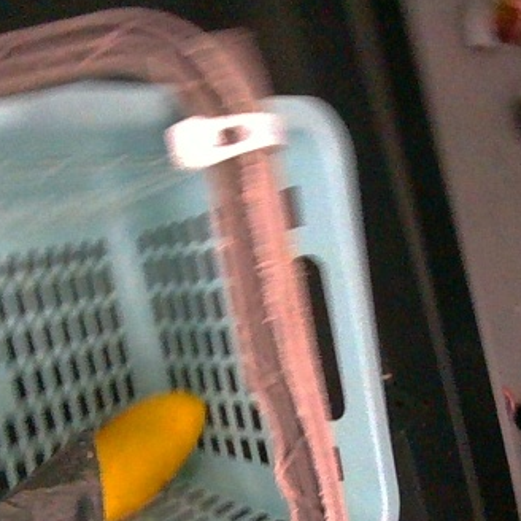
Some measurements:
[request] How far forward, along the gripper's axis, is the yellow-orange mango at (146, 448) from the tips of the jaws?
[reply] Roughly 24.3cm ahead of the tips.
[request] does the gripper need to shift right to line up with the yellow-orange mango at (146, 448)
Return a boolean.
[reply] False
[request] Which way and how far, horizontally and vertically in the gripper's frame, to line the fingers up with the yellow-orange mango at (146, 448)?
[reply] You'd move 9.1cm left and 20.9cm down.
